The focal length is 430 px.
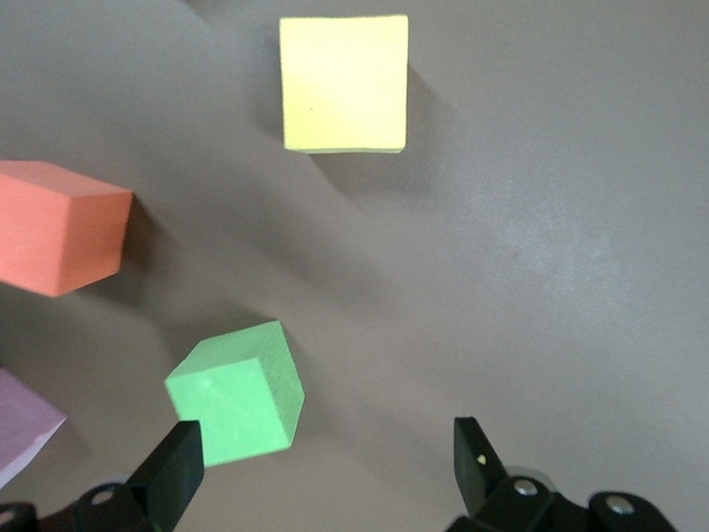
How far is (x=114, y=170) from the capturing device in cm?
27.4

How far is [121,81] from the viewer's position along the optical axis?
262 millimetres

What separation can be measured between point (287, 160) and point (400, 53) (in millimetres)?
101

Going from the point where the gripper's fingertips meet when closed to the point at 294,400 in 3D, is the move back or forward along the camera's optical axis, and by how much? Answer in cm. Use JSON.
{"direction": "forward", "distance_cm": 11.3}

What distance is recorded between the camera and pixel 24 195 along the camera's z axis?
0.721 feet

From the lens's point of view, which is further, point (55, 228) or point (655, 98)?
point (655, 98)

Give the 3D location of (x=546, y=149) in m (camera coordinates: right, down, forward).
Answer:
(0.116, -0.073, 0.261)

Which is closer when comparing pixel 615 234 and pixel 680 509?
pixel 615 234

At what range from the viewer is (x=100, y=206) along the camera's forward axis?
247 millimetres

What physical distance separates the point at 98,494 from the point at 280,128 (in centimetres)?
21.6

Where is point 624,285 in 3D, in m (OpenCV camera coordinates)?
(0.175, 0.012, 0.278)

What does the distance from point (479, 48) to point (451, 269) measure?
134mm

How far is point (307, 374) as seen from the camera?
303mm

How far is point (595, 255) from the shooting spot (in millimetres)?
274

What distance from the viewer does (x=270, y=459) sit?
31.9 cm

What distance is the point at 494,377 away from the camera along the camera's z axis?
29.7 centimetres

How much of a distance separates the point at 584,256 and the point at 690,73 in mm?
119

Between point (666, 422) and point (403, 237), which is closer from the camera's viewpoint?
point (403, 237)

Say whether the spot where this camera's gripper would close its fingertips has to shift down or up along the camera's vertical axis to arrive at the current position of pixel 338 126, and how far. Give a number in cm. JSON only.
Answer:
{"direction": "up", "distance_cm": 12.8}

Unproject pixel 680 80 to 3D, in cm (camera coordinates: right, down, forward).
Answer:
(18.9, -10.9, 24.8)

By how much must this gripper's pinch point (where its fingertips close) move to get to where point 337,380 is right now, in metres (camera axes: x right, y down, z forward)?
(-0.003, 0.020, 0.139)

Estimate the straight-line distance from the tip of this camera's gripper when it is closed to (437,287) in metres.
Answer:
0.144

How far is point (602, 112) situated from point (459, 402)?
0.208 meters

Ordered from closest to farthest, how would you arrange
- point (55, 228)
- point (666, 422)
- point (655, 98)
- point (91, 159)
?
1. point (55, 228)
2. point (655, 98)
3. point (91, 159)
4. point (666, 422)

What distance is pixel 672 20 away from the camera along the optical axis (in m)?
0.241

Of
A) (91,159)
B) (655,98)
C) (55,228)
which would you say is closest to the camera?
(55,228)

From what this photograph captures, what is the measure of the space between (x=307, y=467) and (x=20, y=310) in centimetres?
23.2
